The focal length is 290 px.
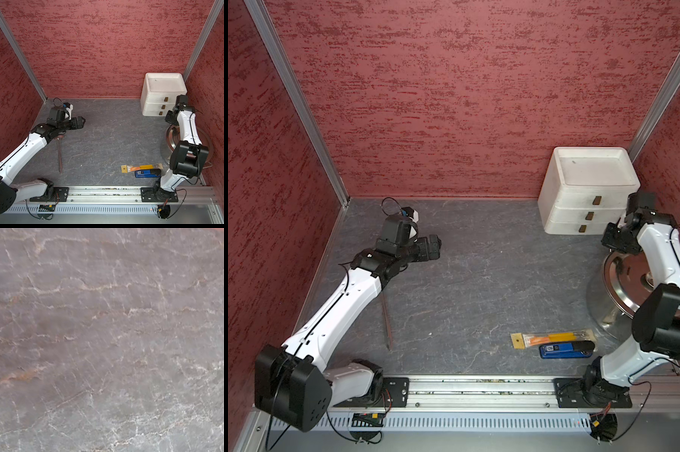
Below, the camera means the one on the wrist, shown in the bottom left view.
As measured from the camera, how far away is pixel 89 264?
1.339 ft

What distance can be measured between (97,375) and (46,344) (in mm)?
66

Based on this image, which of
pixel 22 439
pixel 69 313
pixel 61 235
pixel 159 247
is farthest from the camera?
pixel 159 247

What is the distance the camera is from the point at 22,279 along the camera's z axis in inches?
14.56

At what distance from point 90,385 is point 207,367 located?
0.163m

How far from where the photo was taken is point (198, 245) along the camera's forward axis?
1.596 feet

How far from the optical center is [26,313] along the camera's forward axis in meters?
0.351

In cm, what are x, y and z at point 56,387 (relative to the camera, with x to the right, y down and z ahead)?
(-5.9, 5.0, 32.1)

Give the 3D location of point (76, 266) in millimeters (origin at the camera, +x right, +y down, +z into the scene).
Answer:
(-44, -85, 401)

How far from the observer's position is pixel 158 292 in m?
0.420

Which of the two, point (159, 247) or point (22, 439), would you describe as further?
point (159, 247)

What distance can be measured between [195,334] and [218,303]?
74mm

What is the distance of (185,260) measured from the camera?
46.2 cm

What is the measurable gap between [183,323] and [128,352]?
0.097 meters

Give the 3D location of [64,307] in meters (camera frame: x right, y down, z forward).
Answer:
(-0.056, -0.034, 0.369)

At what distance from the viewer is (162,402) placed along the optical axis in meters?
0.346

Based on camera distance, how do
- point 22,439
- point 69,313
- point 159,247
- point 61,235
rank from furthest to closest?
point 159,247 > point 61,235 > point 69,313 > point 22,439

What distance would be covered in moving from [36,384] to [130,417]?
0.110m

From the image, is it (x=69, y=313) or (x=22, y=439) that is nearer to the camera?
(x=22, y=439)

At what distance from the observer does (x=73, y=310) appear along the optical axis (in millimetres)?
371

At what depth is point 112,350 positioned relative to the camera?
1.178 feet

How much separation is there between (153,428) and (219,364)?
0.136 meters
